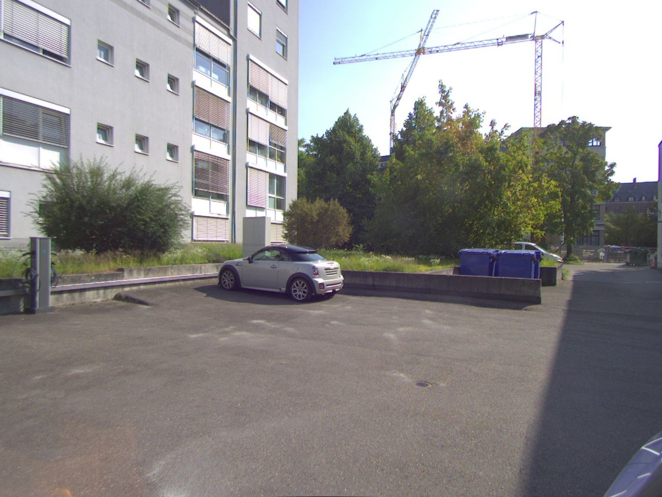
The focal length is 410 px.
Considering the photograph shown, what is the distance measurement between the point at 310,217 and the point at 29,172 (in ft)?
40.5

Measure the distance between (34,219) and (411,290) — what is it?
1067 cm

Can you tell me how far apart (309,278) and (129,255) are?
6443 mm

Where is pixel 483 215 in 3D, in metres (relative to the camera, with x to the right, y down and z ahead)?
(7.26, -1.52, 19.66)

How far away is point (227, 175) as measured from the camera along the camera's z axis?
22451 mm

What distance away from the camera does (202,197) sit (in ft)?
68.1

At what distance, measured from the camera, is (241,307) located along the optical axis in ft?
30.0

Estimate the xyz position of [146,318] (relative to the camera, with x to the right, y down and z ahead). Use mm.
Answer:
(-3534, 1281, 7822)

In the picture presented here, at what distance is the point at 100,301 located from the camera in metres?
9.58

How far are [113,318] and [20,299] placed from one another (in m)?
2.19

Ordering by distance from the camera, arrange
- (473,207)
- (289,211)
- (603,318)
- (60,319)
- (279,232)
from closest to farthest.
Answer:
(60,319) → (603,318) → (473,207) → (289,211) → (279,232)

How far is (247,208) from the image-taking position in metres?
24.1

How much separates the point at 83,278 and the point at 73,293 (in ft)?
1.31

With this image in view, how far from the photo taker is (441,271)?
1317cm

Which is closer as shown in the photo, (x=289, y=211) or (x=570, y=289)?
(x=570, y=289)

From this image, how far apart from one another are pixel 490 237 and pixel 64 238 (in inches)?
721

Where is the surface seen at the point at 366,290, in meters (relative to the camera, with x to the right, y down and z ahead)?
(1.01, 1.15, 11.65)

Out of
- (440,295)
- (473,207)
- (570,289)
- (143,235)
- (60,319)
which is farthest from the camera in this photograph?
(473,207)

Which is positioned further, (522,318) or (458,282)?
(458,282)

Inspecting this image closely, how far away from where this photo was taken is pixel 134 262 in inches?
436

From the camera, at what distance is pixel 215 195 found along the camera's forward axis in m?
21.7

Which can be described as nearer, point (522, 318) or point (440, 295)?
point (522, 318)

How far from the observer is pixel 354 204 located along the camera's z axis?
120 feet
